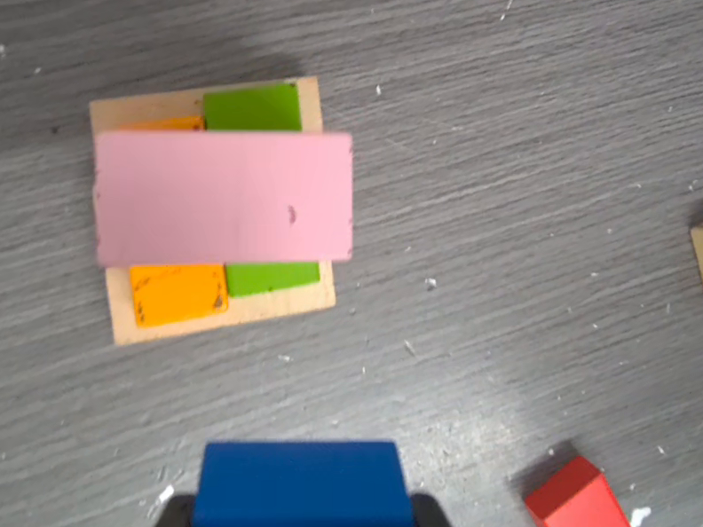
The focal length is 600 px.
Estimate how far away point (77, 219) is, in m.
0.203
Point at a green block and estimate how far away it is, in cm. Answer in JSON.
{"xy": [255, 108], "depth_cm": 18.3}
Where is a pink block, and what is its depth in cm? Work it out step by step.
Position in the image: (201, 197)
Edges: (95, 200), (350, 192)
Span in the image = sqrt((350 - 95)^2 + (200 - 192)^2) = 255 px
Actual span: about 5.9 cm
Distance from the camera = focal length * actual span / span in the image = 600 * 5.9 / 255 = 13.9 cm
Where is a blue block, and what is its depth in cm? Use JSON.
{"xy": [303, 511], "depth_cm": 7.6}
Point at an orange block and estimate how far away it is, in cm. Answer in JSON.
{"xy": [178, 293], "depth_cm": 18.1}
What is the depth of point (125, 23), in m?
0.203
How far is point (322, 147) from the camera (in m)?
0.142
